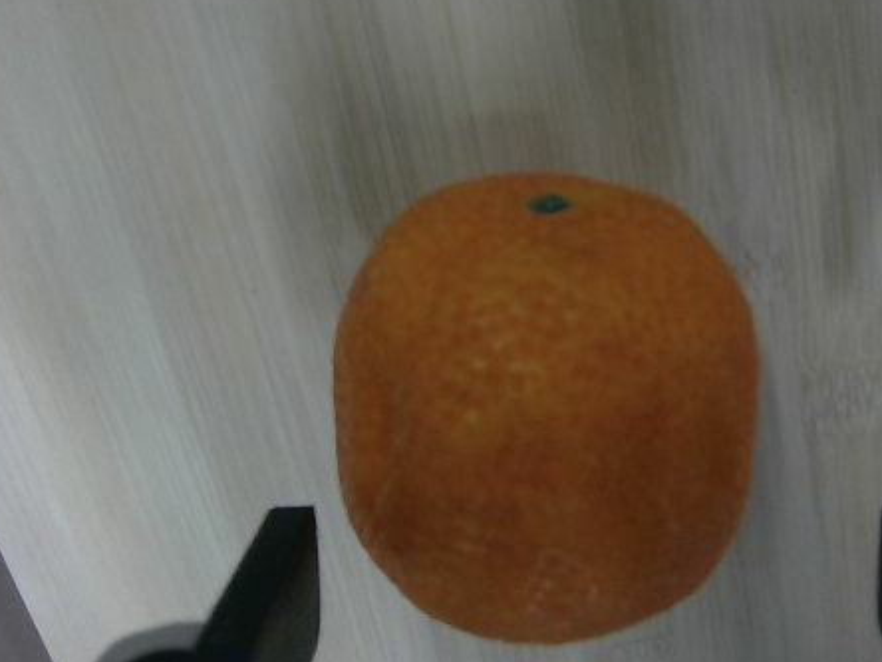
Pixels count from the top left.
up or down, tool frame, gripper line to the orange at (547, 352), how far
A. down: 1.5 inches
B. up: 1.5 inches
B.
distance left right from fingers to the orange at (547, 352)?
left: 0.3 inches
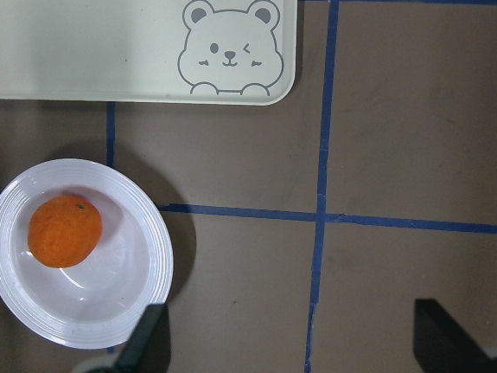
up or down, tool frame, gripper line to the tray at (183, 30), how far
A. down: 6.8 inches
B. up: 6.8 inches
B.
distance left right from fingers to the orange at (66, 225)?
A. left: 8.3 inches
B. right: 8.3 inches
A.
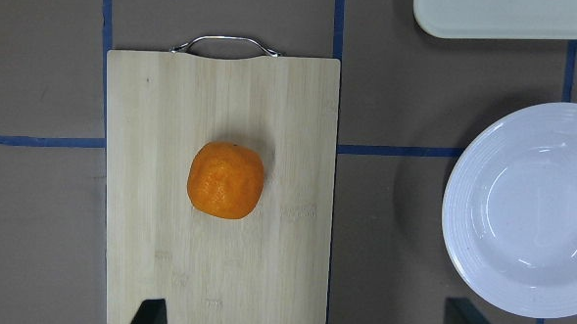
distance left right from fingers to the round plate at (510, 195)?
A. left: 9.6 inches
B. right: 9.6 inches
B.
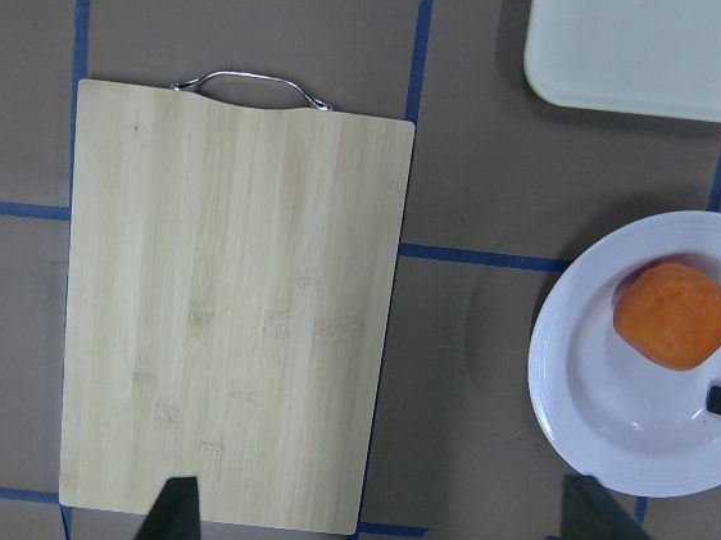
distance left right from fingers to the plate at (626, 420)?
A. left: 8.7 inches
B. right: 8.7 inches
B.
